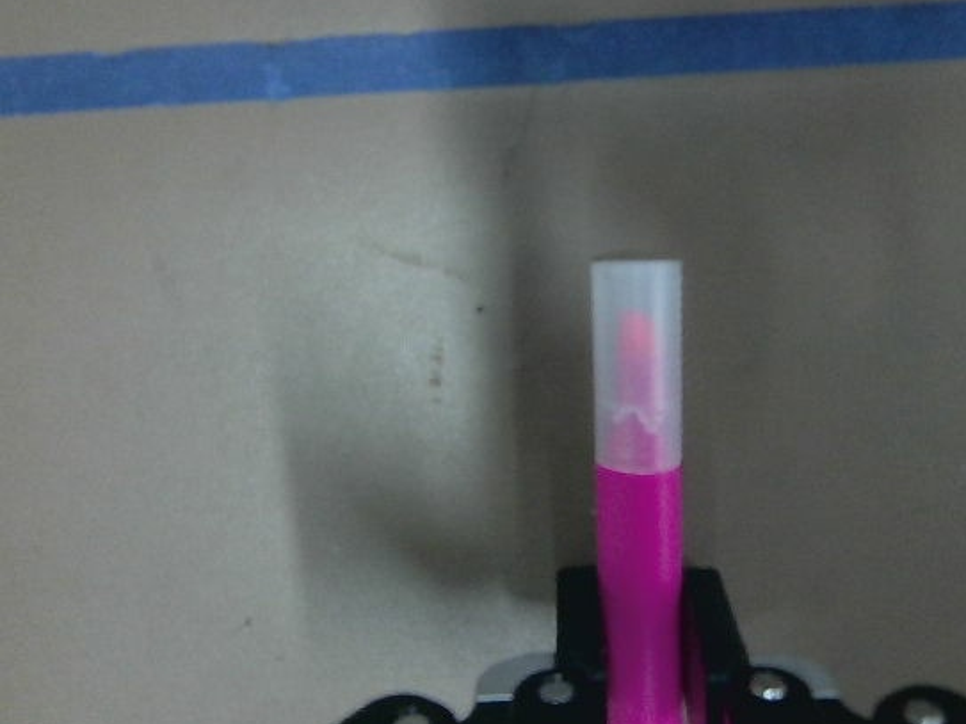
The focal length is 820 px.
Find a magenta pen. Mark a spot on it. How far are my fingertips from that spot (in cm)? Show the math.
Where the fingertips would meet: at (638, 621), depth: about 16.0 cm
Magenta pen: at (634, 290), depth: about 13.6 cm
Forward = object depth - fingertip depth = 13.6 - 16.0 = -2.4 cm
Right of the fingertips: about -0.3 cm
Down from the fingertips: about -6.3 cm
Distance = sqrt(forward^2 + right^2 + down^2) = sqrt((-2.4)^2 + (-0.3)^2 + (-6.3)^2) = 6.7 cm
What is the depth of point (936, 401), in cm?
15.5
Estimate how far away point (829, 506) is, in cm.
15.7
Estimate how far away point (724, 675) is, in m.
0.12
